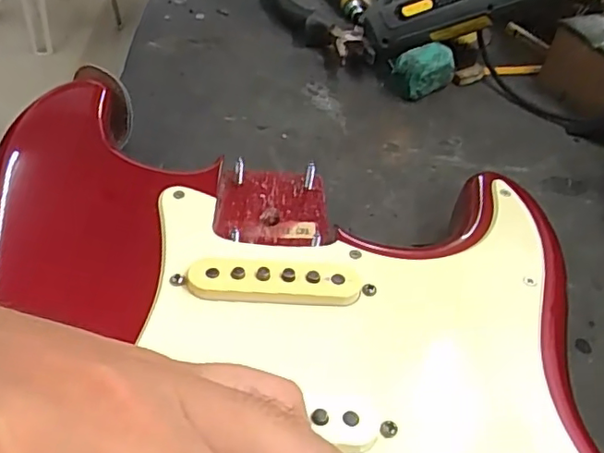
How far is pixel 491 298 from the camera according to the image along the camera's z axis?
0.787 feet

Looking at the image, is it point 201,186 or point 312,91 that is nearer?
point 201,186

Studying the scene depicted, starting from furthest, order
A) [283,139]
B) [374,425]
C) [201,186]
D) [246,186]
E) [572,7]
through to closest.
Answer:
[572,7] > [283,139] > [246,186] > [201,186] > [374,425]

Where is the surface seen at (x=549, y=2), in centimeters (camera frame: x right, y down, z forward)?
(19.6, -17.7, 45.4)

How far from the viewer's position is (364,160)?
1.225 ft

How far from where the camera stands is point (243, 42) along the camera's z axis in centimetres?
47.0

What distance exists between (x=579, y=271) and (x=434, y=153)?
122mm

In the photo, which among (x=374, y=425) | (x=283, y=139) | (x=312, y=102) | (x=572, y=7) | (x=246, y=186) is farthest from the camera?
(x=572, y=7)

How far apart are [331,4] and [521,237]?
0.348 m

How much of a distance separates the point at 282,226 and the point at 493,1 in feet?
0.864

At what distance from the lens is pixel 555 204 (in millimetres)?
359

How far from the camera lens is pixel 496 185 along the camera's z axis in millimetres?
295

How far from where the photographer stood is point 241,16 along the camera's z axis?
513 mm

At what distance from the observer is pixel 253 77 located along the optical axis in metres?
0.437

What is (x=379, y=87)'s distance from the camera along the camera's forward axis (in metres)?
0.441

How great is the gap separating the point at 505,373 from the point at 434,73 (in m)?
0.270

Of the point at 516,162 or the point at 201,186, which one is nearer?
the point at 201,186

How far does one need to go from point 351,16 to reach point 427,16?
113 mm

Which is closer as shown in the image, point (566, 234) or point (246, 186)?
point (246, 186)

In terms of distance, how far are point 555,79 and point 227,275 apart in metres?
0.350

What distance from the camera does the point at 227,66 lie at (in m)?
0.444

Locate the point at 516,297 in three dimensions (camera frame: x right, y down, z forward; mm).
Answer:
(90, 30, 240)

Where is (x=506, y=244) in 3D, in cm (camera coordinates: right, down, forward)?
(9.4, 0.8, 26.3)
